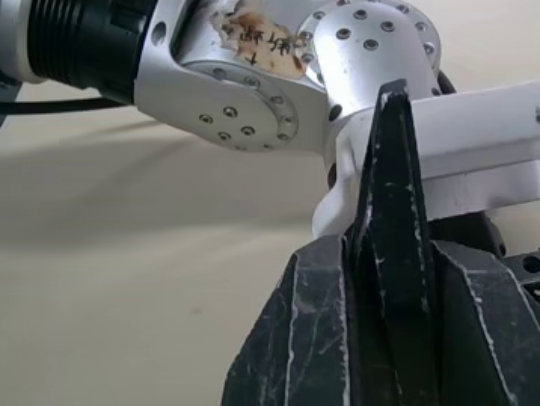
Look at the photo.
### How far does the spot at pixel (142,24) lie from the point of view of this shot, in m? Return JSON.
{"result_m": 0.218}

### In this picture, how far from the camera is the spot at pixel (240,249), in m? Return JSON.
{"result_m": 0.255}

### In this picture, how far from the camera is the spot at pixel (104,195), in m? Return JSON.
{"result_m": 0.290}

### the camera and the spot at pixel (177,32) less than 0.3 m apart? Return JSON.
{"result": true}

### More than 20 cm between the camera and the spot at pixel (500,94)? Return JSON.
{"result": false}

